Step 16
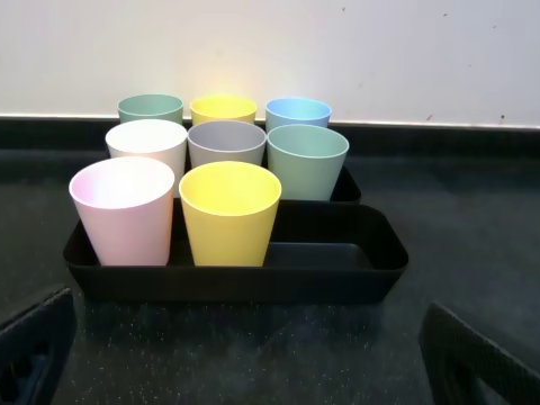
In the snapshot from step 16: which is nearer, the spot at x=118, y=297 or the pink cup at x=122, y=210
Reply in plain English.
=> Of the pink cup at x=122, y=210 and the spot at x=118, y=297, the one nearer the lens is the pink cup at x=122, y=210.
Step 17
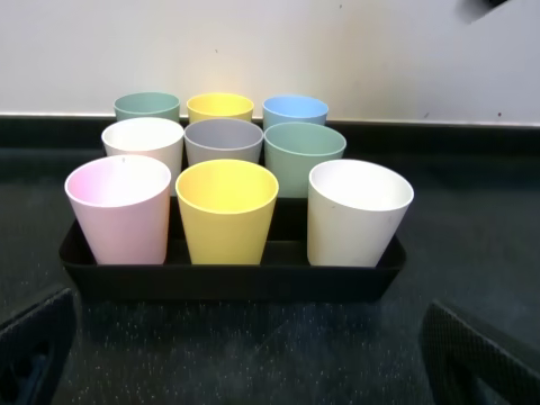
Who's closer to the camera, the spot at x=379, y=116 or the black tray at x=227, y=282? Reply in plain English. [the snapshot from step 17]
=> Out of the spot at x=379, y=116 and the black tray at x=227, y=282, closest to the camera is the black tray at x=227, y=282.
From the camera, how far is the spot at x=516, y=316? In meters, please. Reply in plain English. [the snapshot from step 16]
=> The camera sees the spot at x=516, y=316 at a depth of 0.310 m.
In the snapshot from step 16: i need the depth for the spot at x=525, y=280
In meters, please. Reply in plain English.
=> The spot at x=525, y=280 has a depth from the camera of 0.348 m.
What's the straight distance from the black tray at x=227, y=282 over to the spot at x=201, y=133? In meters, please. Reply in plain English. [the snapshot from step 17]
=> The spot at x=201, y=133 lies at a distance from the black tray at x=227, y=282 of about 0.169 m.
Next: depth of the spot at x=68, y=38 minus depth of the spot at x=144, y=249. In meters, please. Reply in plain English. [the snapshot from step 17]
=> The spot at x=68, y=38 is more remote from the camera than the spot at x=144, y=249 by 0.143 m.
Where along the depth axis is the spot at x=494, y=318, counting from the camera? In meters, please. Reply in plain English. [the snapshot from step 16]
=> The z-distance from the camera to the spot at x=494, y=318 is 0.306 m.
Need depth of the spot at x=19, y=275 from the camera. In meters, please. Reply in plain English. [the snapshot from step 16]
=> Looking through the camera, the spot at x=19, y=275 is about 0.289 m away.
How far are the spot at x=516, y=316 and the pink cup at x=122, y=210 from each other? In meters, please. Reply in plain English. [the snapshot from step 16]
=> The spot at x=516, y=316 and the pink cup at x=122, y=210 sit about 0.314 m from each other.
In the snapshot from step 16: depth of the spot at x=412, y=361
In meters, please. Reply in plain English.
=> The picture puts the spot at x=412, y=361 at a depth of 0.263 m.
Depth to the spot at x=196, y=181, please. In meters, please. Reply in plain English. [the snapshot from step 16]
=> The depth of the spot at x=196, y=181 is 0.282 m.
